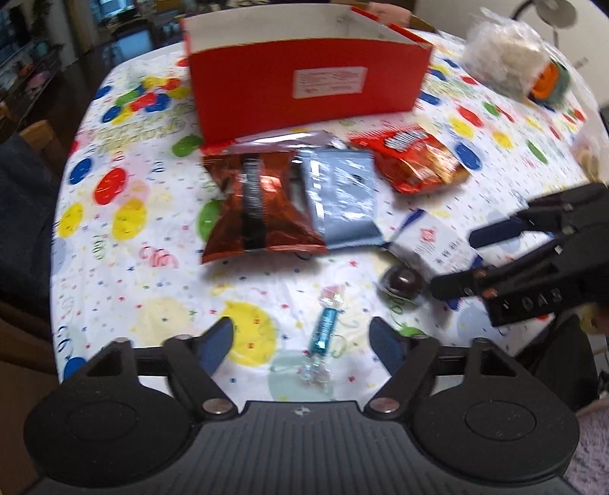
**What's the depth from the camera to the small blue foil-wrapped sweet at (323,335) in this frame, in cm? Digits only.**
18.1

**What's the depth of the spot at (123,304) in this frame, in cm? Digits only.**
18.9

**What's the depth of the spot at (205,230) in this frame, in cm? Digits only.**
22.6

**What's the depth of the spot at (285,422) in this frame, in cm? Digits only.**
5.5

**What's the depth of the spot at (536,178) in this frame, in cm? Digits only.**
30.0

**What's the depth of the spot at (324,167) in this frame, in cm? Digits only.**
22.3

